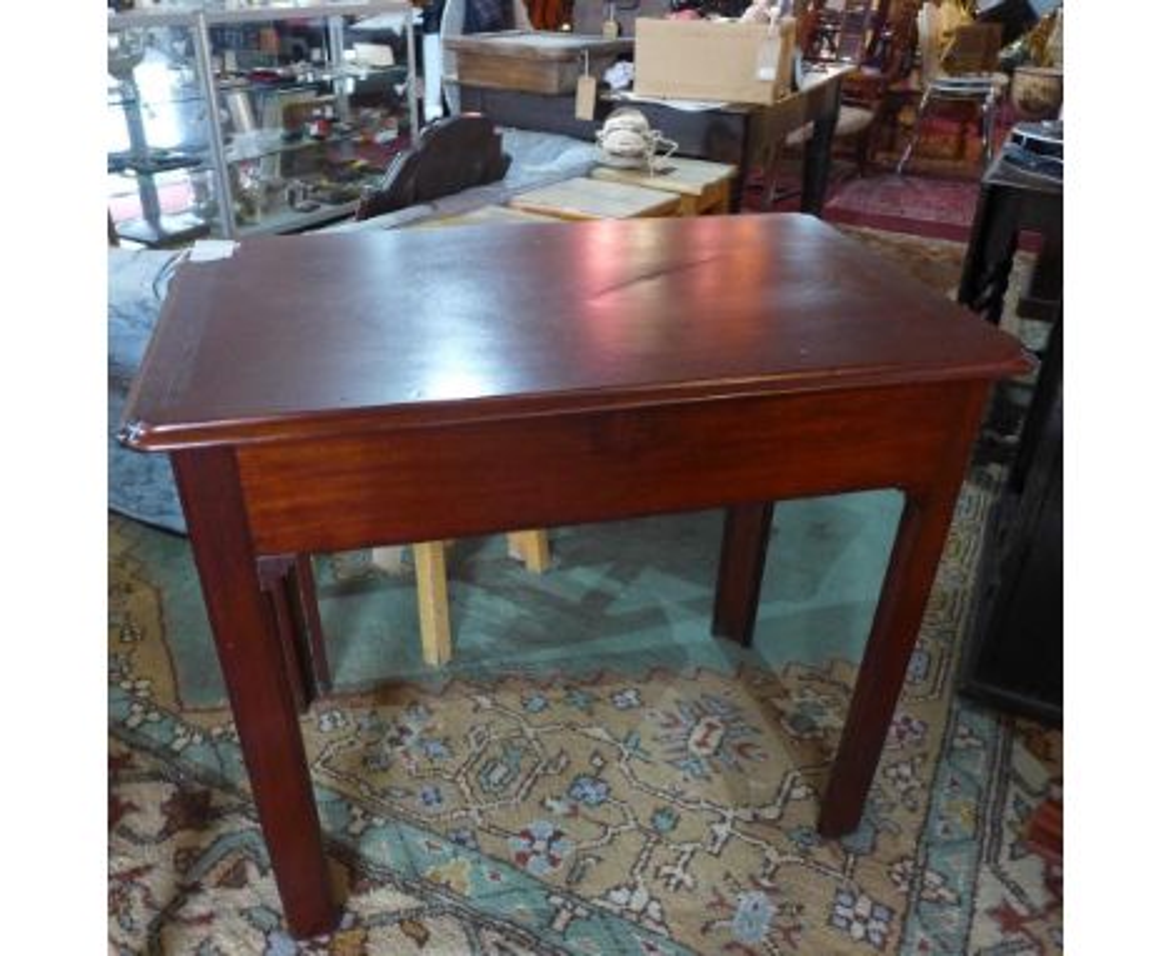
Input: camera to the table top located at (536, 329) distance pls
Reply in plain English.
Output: Looking through the camera, the table top located at (536, 329) is about 135 cm away.
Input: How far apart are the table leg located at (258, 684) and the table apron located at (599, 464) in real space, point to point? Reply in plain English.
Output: A straight line from the table leg located at (258, 684) to the table apron located at (599, 464) would be 43 cm long.
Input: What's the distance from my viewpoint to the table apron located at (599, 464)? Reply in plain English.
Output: The range from the camera to the table apron located at (599, 464) is 128 cm.
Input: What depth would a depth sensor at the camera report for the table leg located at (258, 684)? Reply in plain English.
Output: The depth of the table leg located at (258, 684) is 135 cm.
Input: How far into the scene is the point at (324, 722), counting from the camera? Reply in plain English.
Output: The point at (324, 722) is at a depth of 194 cm.
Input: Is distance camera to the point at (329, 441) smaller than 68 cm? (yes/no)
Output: no
